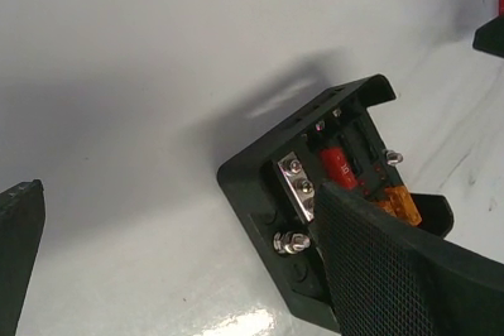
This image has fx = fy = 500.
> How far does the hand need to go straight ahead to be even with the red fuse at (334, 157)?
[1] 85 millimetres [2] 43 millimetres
[2] 43 millimetres
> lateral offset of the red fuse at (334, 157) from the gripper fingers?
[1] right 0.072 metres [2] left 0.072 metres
[1] right 0.072 metres
